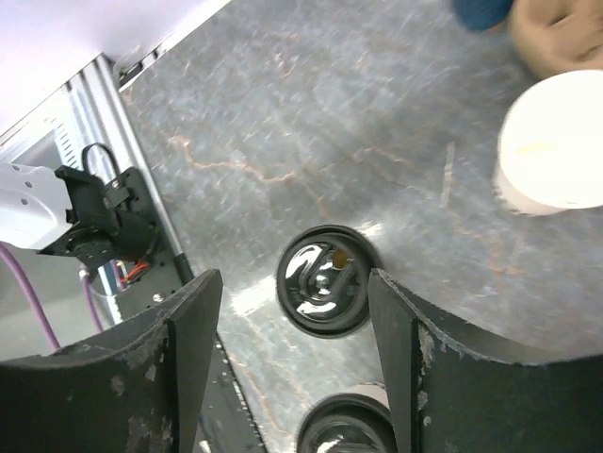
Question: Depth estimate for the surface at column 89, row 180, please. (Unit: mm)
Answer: 381 millimeters.

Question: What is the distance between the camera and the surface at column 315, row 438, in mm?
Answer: 264 millimeters.

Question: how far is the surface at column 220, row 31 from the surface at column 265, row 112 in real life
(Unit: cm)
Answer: 15.1 centimeters.

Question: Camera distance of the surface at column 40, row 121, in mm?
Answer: 594 millimeters.

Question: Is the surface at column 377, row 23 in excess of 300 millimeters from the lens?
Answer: Yes.

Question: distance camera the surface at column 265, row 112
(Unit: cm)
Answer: 46.5 centimeters.

